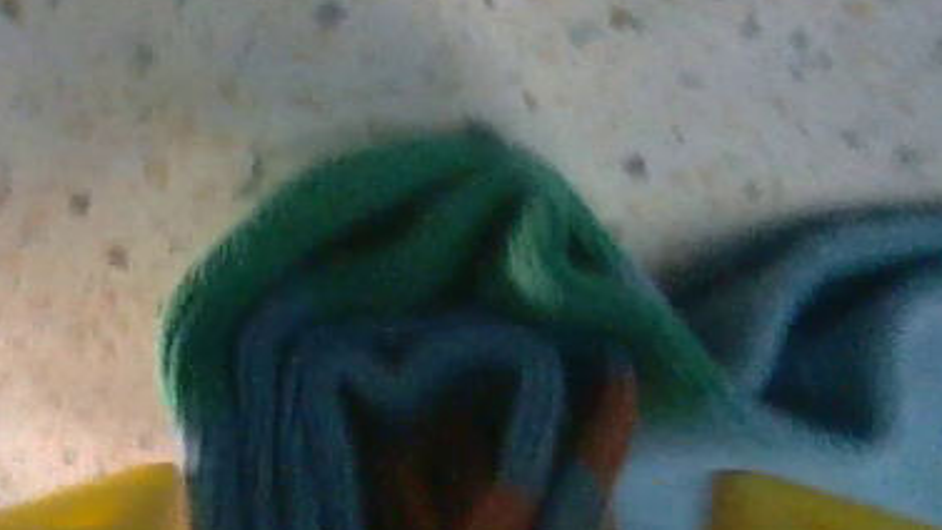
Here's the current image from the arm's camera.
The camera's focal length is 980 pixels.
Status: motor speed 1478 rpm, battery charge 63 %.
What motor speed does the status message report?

1478 rpm

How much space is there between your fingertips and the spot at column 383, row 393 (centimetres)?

1.4

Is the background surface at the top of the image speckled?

Yes, the surface is covered with small dark specks.

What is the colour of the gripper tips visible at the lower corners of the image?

The gripper tips are yellow.

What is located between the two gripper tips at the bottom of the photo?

A bunched piece of fabric

